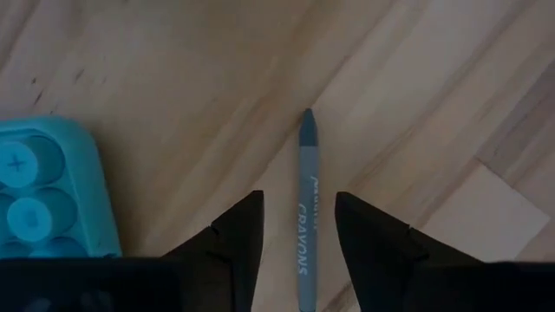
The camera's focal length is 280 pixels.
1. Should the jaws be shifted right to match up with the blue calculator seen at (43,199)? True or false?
false
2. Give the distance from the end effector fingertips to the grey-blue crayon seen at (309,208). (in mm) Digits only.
8
